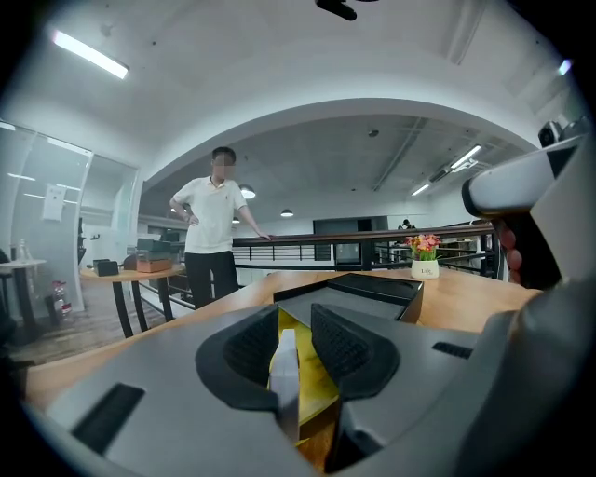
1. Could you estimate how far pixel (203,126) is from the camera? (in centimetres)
153.9
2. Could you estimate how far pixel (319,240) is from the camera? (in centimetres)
112.2
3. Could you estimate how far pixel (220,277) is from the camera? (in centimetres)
112.3
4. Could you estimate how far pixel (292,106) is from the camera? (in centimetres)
114.7
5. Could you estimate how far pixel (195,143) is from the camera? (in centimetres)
154.8
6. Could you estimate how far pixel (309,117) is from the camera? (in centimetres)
127.4
